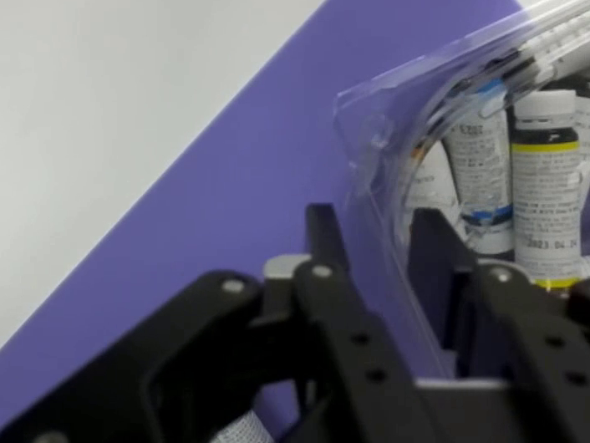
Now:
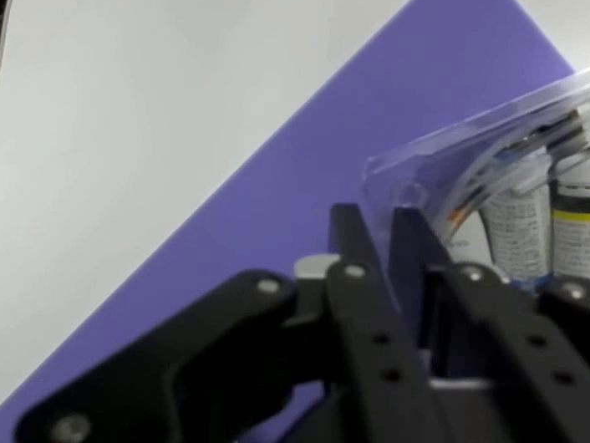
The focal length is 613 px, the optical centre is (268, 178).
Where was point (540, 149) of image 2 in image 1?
[495, 80]
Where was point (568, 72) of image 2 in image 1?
[517, 8]
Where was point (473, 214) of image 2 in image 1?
[435, 146]
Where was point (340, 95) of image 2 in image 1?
[308, 42]
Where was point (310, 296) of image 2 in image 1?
on the gripper
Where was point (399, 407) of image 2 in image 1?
on the gripper
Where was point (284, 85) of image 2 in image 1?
[254, 33]
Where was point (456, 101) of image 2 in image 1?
[417, 45]
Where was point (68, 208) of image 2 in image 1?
[54, 157]
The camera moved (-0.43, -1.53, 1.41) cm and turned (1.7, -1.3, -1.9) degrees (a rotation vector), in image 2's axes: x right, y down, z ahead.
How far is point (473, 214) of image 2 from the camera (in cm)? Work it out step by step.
In image 1: (435, 146)
Lens distortion: small
Corrected for the turn = (435, 146) rotated by (-1.7, 1.3, 1.9) degrees = (451, 170)
Disparity in y = 170 - 214 = -44 px
Pixels from centre = 170 - 178 = -8 px
Depth = (focal length * move down - pixels from centre * move ahead) / disparity = (613 * (-1.53) - (-8) * 1.41) / (-44) = (-937.89 - (-11.28)) / (-44) = -926.61 / (-44) = 21.1 cm
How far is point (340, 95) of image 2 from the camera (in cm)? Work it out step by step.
In image 1: (308, 42)
Lens distortion: small
Corrected for the turn = (308, 42) rotated by (-1.7, 1.3, 1.9) degrees = (326, 62)
Disparity in y = 62 - 95 = -33 px
Pixels from centre = 62 - 178 = -116 px
Depth = (focal length * move down - pixels from centre * move ahead) / disparity = (613 * (-1.53) - (-116) * 1.41) / (-33) = (-937.89 - (-163.56)) / (-33) = -774.33 / (-33) = 23.5 cm
